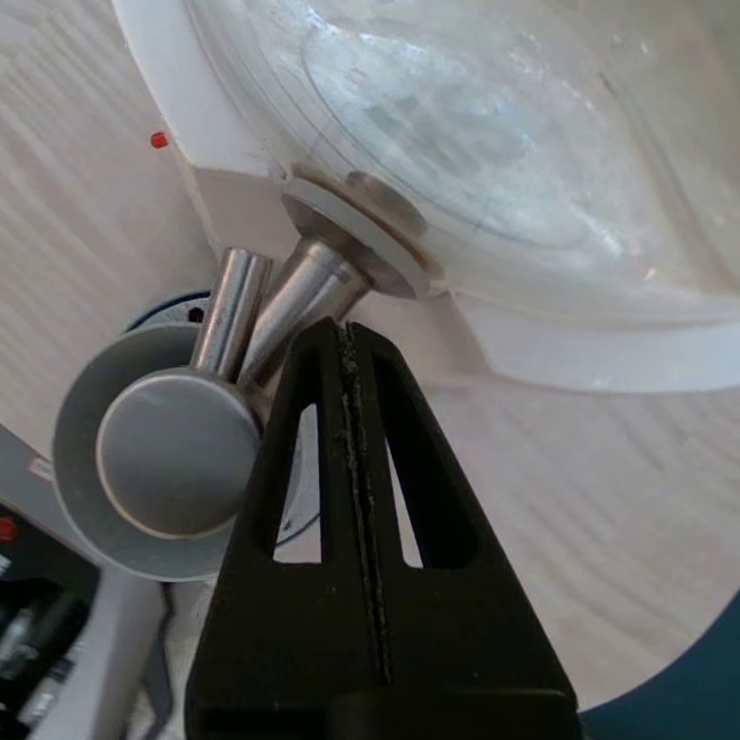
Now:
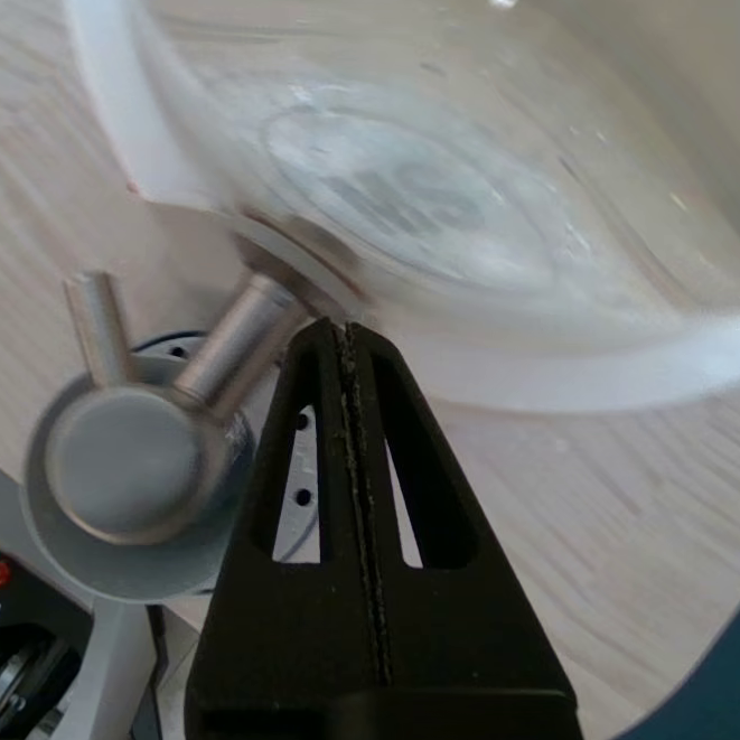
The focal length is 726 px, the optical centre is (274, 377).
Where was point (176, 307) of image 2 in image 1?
[191, 263]
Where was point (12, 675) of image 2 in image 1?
[22, 627]
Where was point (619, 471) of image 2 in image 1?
[646, 427]
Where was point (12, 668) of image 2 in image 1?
[22, 621]
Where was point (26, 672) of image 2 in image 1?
[36, 624]
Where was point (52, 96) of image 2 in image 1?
[51, 39]
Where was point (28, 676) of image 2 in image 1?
[38, 628]
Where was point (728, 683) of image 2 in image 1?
[732, 626]
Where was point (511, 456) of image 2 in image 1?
[536, 412]
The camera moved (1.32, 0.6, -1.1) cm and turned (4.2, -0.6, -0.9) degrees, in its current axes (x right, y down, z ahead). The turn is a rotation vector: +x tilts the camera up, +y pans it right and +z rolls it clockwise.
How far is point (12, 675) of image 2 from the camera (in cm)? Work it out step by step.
Same point in image 1: (22, 627)
Lens distortion: small
Corrected for the turn = (22, 627) rotated by (-4.2, 0.6, 0.9) degrees = (19, 683)
Shift in y = 683 − 675 = 8 px, too small to triangulate
Depth ≈ 99.6 cm
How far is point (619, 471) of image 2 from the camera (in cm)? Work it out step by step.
Same point in image 1: (646, 427)
Lens distortion: small
Corrected for the turn = (646, 427) rotated by (-4.2, 0.6, 0.9) degrees = (657, 487)
Shift in x = 657 − 619 = 38 px
Pixels from centre = 657 − 274 = 383 px
Depth = (focal length × move right − pixels from centre × move ahead) / shift = (726 × 1.32 − 383 × (-1.1)) / 38 = (958.32 − (-421.3)) / 38 = 1379.62 / 38 = 36.3 cm
